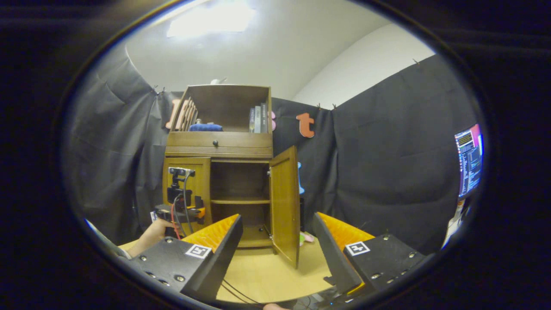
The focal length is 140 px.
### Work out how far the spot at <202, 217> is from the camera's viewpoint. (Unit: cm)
It's 48.3 centimeters away.

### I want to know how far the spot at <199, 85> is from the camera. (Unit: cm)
Its depth is about 73.1 centimeters.

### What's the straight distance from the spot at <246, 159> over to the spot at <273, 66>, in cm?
Somewhere around 232.5 centimeters.

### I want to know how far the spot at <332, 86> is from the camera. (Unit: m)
1.679 meters from the camera.

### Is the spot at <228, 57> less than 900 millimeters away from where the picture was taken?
No

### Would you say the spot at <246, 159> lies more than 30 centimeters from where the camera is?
Yes

